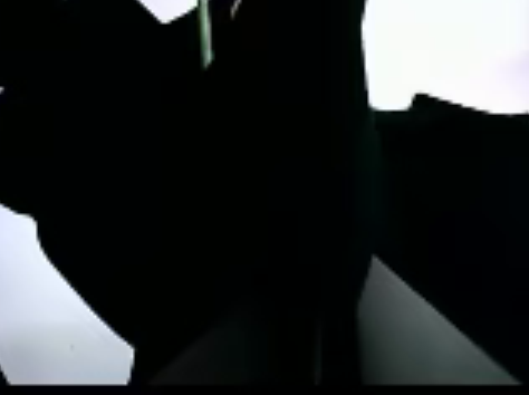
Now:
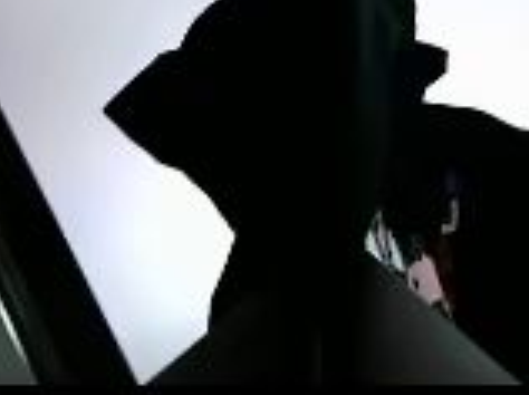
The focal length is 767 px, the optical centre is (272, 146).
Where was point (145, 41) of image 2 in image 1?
hidden
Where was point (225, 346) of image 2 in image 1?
on the gripper
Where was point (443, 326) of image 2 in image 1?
on the gripper
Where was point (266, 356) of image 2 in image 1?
on the gripper
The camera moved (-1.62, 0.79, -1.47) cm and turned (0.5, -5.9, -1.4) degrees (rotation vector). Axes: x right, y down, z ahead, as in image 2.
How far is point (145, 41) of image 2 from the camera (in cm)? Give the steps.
Match in image 1: hidden, so can't triangulate
Depth by eye ≈ 60.2 cm
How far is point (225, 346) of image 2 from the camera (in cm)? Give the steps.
Match in image 1: it moves with the camera, so can't triangulate
Depth by eye ≈ 11.3 cm
